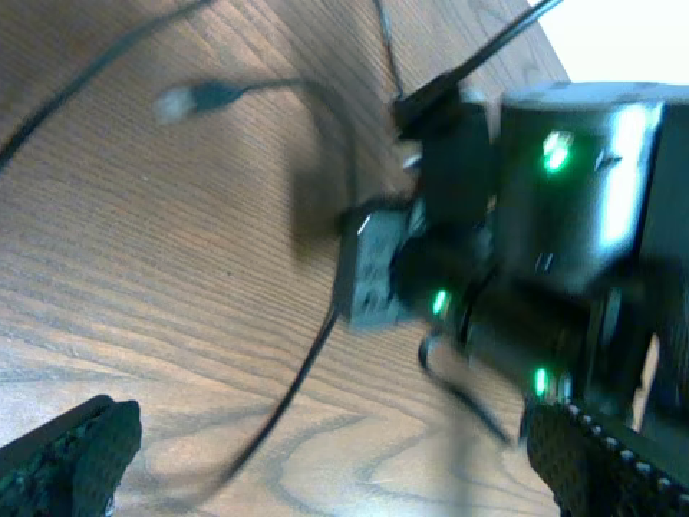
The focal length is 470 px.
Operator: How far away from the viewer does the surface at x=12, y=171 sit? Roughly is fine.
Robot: 8 inches.
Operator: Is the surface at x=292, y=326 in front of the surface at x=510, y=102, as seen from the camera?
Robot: No.
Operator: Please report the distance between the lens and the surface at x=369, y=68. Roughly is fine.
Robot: 14 inches.
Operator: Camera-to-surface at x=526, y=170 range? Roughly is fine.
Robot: 6 inches.
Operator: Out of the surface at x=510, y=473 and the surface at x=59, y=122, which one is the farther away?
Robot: The surface at x=510, y=473.
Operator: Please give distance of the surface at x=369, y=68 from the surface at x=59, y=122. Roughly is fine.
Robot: 9 inches.
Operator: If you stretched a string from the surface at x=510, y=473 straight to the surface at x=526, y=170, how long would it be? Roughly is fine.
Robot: 20 inches.
